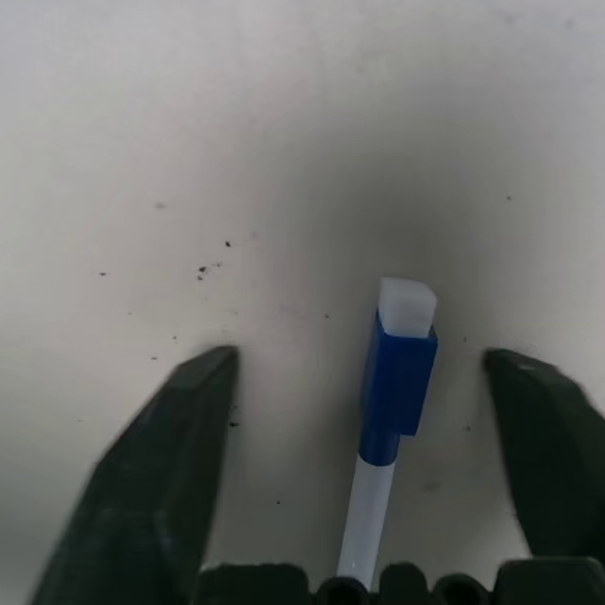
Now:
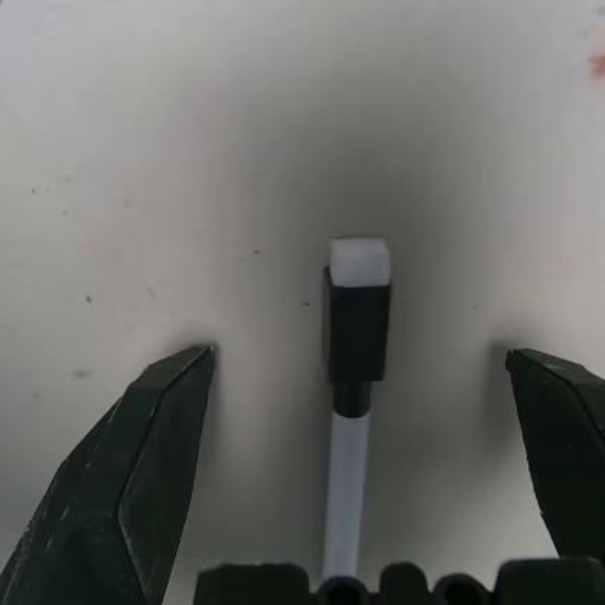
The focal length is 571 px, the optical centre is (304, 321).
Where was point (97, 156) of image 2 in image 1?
[538, 324]
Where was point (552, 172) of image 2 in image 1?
out of view
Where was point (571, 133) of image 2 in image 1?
out of view
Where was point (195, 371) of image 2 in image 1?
on the gripper
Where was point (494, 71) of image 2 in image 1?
out of view
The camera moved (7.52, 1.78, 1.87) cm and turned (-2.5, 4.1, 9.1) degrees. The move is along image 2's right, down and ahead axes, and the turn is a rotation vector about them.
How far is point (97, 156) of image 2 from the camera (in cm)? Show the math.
In image 1: (538, 324)
Lens distortion: small
With the camera's turn undone = (538, 324) rotated by (2.5, -4.1, -9.1) degrees = (488, 266)
Parallax in x = 488 - 97 = 391 px
Pixels from centre = 488 - 304 = 184 px
Depth = (focal length × move right - pixels from centre × move ahead) / parallax = (571 × 7.52 - 184 × 1.87) / 391 = (4293.92 - 344.08) / 391 = 3949.84 / 391 = 10.1 cm
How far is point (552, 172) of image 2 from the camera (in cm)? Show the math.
In image 1: out of view, so can't triangulate
Estimated depth ≈ 11.4 cm
